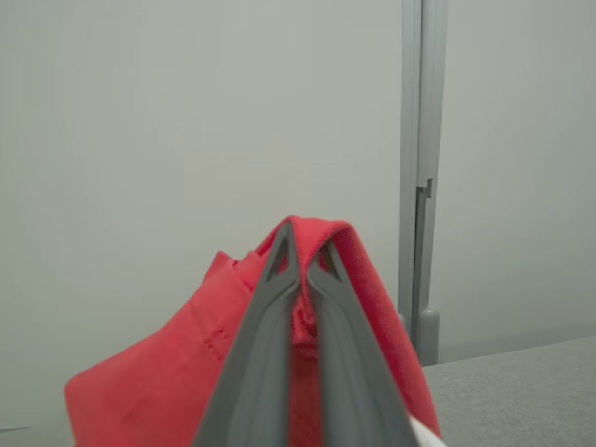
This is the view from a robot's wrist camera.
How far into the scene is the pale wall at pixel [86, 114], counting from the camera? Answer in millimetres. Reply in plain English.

The camera is 464 mm from the pale wall at pixel [86, 114].

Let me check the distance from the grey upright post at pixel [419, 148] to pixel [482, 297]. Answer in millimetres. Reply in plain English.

Best guess: 342 mm.

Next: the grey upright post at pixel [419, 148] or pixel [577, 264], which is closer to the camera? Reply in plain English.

That's the grey upright post at pixel [419, 148].

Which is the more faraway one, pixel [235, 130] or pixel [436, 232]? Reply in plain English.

Pixel [436, 232] is further.

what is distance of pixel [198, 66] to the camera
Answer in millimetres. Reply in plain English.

Roughly 453 mm from the viewpoint.

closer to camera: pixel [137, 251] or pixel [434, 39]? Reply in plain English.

It looks like pixel [434, 39] is nearer.

